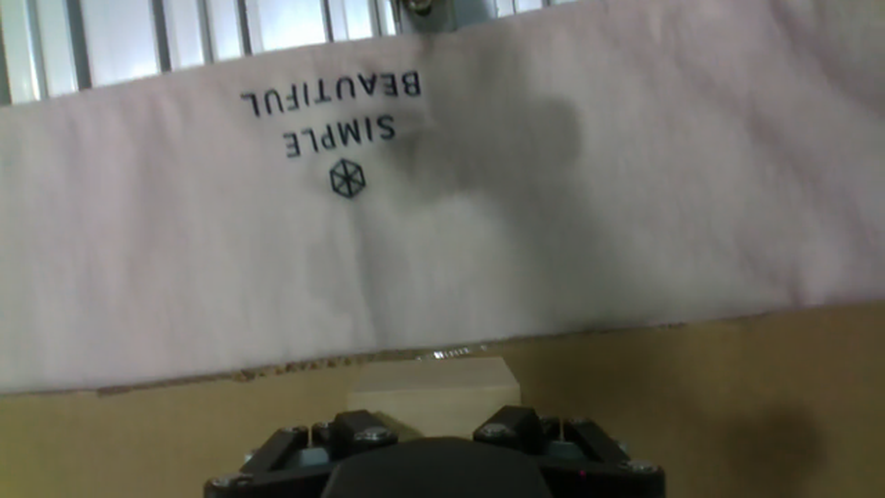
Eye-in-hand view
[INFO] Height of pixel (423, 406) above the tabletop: 12.7cm
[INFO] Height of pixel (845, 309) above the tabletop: 0.0cm
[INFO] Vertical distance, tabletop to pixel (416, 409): 12.7cm
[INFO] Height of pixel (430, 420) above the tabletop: 12.7cm
